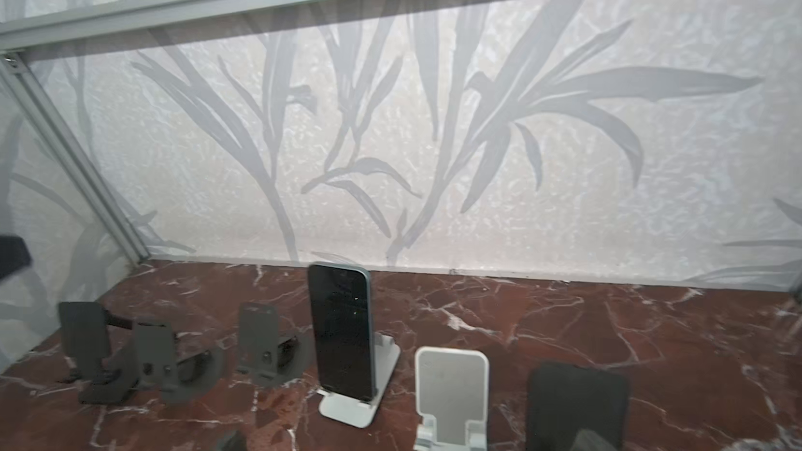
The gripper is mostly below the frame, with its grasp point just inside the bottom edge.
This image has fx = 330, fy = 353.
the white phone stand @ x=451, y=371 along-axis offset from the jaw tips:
16.2 cm.
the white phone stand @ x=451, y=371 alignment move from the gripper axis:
3.9 cm to the right; 13.2 cm down.
